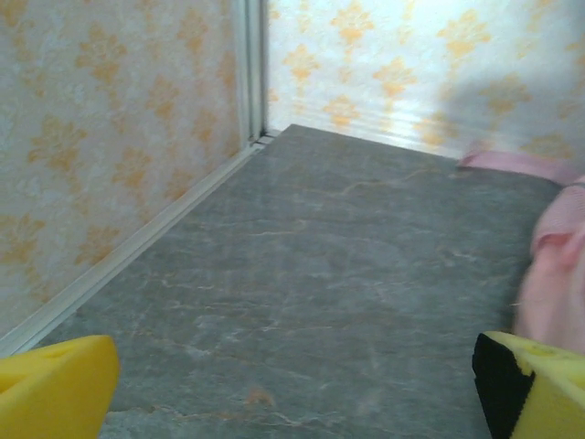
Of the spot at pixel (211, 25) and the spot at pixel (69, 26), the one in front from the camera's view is the spot at pixel (69, 26).
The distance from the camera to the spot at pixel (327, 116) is 22.6 in.
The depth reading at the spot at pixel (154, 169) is 17.6 in.
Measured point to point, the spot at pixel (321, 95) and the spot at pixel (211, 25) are 7.4 in apart.
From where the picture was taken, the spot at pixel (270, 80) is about 23.0 in away.
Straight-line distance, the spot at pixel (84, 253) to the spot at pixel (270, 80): 15.0 in.
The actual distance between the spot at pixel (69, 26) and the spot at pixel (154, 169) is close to 6.9 in.
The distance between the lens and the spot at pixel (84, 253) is 15.1 in.
